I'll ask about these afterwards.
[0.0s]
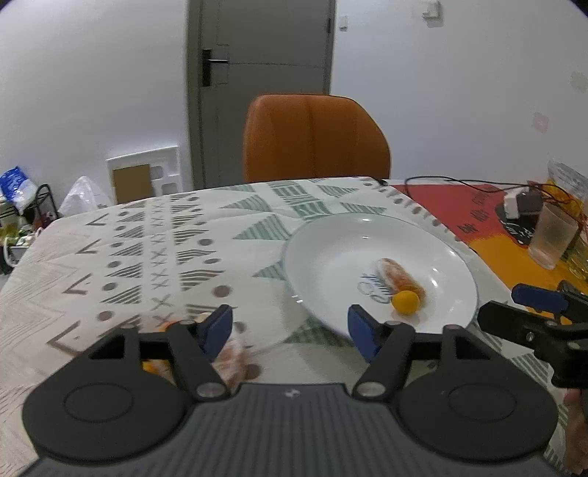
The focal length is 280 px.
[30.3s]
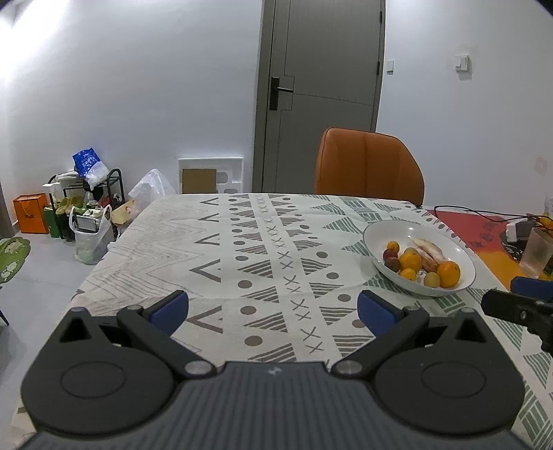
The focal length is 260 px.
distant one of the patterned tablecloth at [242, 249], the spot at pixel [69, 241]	the spot at pixel [69, 241]
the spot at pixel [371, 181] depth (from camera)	91.0 cm
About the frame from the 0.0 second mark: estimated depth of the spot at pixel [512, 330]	11.0 cm
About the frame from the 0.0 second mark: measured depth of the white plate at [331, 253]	31.1 cm
